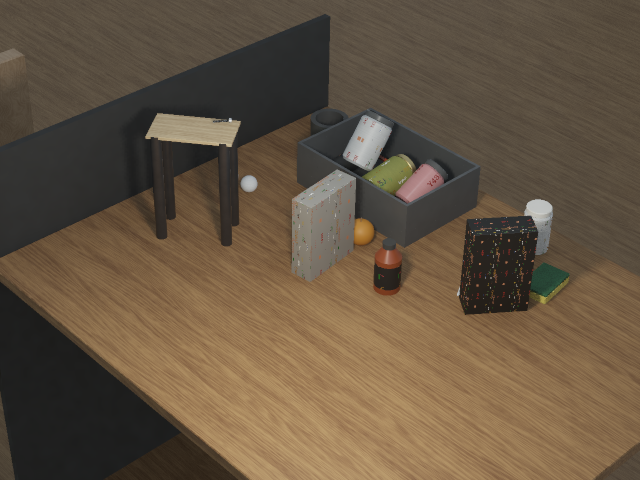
Determine the distance from the bottle at (387, 268) to the jar at (422, 181). (Unit: feet) Leave out the unit. -> 1
Is the sponge at (547, 282) at less than 4 ft from the camera? -> Nope
Distance of the bottle at (387, 268) from the lens? (Unit: feet) Leave out the unit. -> 10
Next: the jar at (422, 181) or the spot at (251, 437), which is closer to the camera? -> spot at (251, 437)
Say the depth of the spot at (401, 232). (Unit: feet) Leave out the unit. -> 10
